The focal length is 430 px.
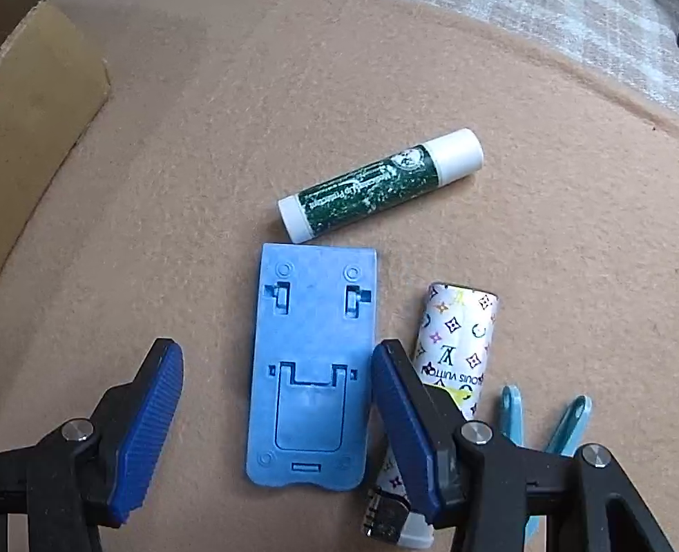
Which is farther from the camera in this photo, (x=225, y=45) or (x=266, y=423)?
(x=225, y=45)

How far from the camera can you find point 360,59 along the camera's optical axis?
16.3 centimetres

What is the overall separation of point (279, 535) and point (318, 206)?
0.363 feet

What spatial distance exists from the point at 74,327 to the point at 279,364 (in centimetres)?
8.9

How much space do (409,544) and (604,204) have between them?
0.136 meters

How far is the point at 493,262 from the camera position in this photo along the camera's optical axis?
0.139 metres

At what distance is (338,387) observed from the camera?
0.407 feet

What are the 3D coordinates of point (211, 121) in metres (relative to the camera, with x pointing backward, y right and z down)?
(-0.162, -0.052, -0.064)

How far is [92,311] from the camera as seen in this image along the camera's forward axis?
0.482ft

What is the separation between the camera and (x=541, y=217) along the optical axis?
141mm

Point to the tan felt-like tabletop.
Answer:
(514, 70)

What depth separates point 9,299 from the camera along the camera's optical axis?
15.1cm

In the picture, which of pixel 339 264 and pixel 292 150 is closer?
pixel 339 264

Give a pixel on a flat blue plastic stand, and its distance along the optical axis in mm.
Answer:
(312, 373), 125 mm

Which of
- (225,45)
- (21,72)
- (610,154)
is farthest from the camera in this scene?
(225,45)

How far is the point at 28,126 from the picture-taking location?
0.131m

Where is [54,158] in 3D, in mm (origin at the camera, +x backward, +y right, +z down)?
(-155, -127, -52)

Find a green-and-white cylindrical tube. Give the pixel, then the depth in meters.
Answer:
(380, 184), 0.133 meters

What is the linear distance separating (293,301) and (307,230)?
0.93 inches

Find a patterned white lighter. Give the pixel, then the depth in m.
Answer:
(456,347), 0.120 m

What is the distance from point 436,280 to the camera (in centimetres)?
14.0
